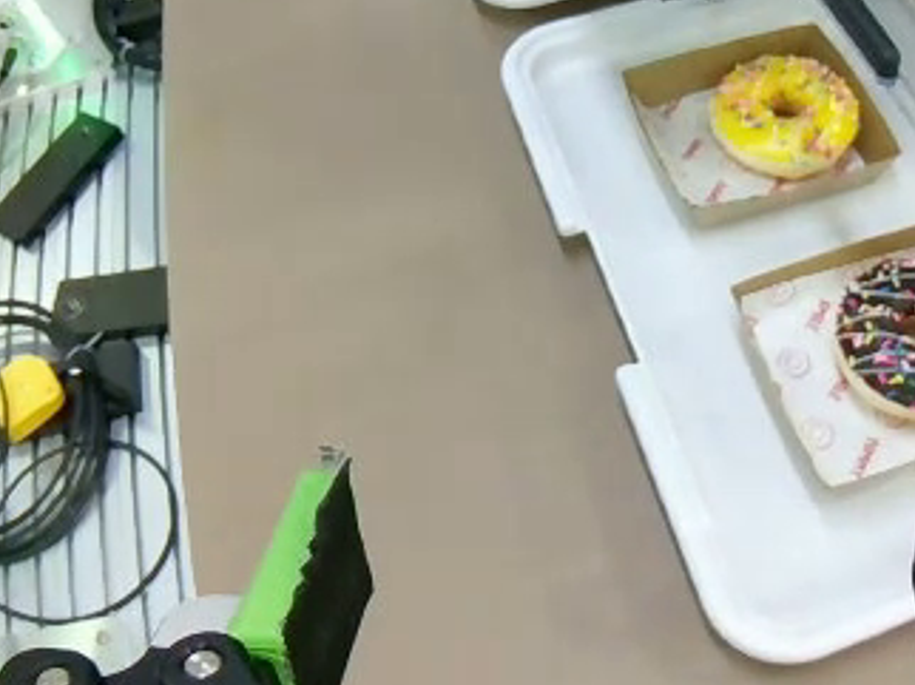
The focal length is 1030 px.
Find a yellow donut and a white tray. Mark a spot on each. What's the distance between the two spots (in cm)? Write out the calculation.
Yellow donut: at (782, 112), depth ~ 65.4 cm
White tray: at (797, 561), depth ~ 48.8 cm
Difference across the image ~ 23.9 cm
Depth difference = 65.4 - 48.8 = 16.6 cm
Total distance = sqrt(difference across the image**2 + depth difference**2) = sqrt(23.9**2 + 16.6**2) = 29.1 cm
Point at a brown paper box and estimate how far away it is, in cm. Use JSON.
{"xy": [689, 72], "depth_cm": 68.6}
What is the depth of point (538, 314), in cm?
60.4
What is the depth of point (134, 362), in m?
0.760
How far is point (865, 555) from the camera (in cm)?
48.5
